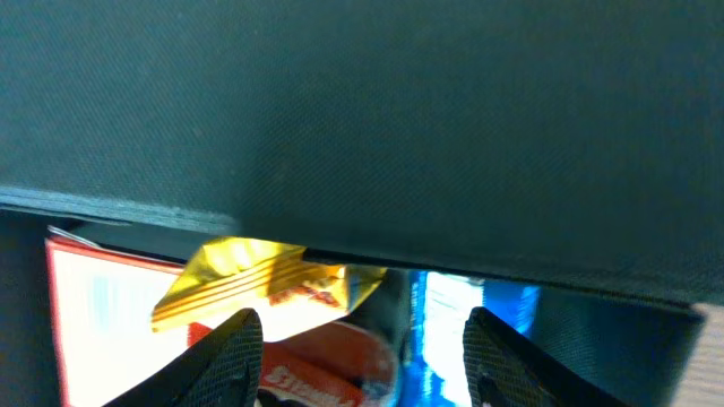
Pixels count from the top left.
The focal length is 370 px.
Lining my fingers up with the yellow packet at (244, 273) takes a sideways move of 34mm to the left.
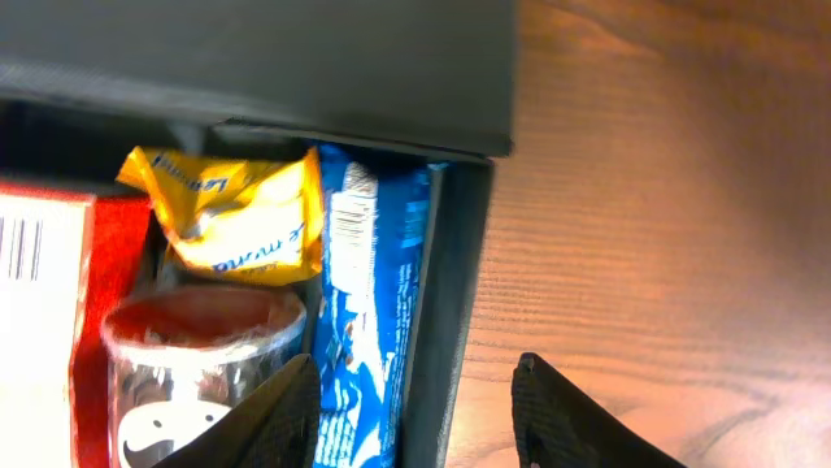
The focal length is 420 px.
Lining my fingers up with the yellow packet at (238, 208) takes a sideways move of 61mm to the left.
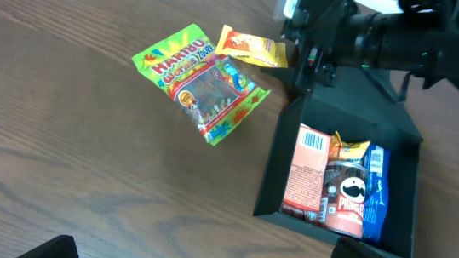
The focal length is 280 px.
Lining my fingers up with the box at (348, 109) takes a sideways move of 220mm to the right.
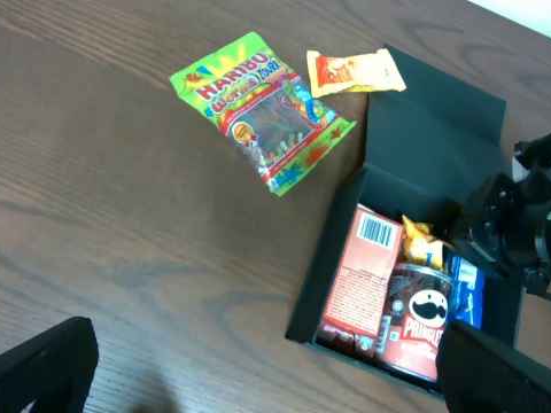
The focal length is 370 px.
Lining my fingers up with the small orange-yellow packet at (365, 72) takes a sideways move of 127mm to the right.
